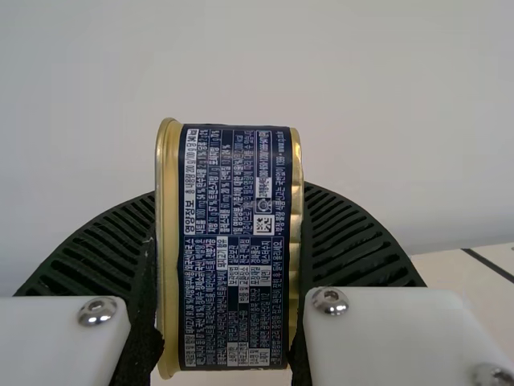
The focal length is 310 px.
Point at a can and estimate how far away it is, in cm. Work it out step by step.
Location: (214, 253)
Opposite edges: (228, 126), (231, 368)
Size in pixels = √((231 - 228)² + (368 - 126)²) = 242 px
Actual size ≈ 8.0 cm
Distance = focal length × actual size / size in pixels = 310 × 8.0 / 242 = 10.2 cm
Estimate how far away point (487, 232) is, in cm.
55.2
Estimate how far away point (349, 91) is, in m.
0.399
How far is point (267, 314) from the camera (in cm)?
10.2
